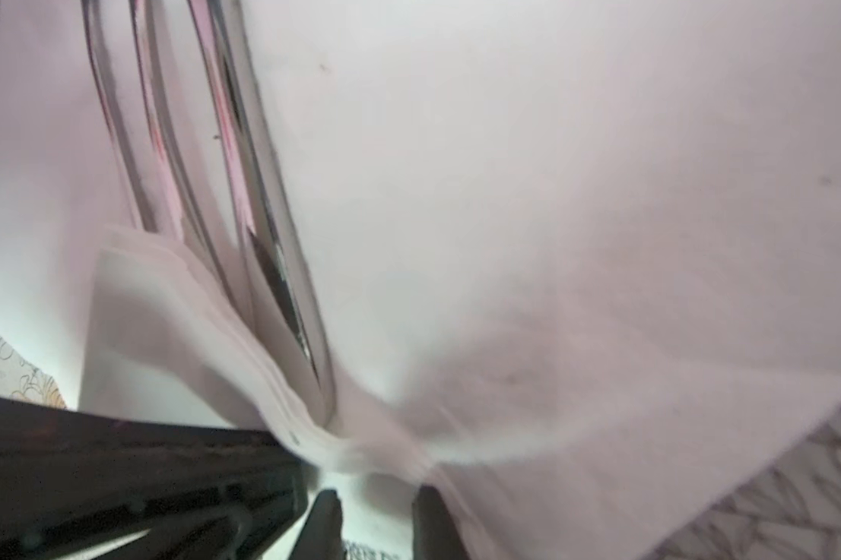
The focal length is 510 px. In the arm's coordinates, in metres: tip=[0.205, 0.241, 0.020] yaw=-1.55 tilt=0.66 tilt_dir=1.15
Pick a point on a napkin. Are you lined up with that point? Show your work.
Napkin: pixel (693, 109)
Where the gripper would land, going straight down: (388, 504)
Gap right in the picture: about 0.042 m
Gap up in the picture: about 0.069 m
Picture right, in the arm's axes = (cos(yaw), sin(yaw)) = (cos(-1.55), sin(-1.55)) = (0.021, -1.000)
Picture up, in the arm's axes = (-sin(yaw), cos(yaw)) = (1.000, 0.021)
Move = gap right * picture right + gap up * picture up = 0.042 * (0.021, -1.000) + 0.069 * (1.000, 0.021) = (0.070, -0.041) m
Goal = tip + move = (0.205, 0.241) + (0.070, -0.041) = (0.275, 0.200) m
Length of the move = sqrt(0.070^2 + (-0.041)^2) = 0.081 m
Lined up (within 0.02 m)? 0.081 >= 0.02, so no
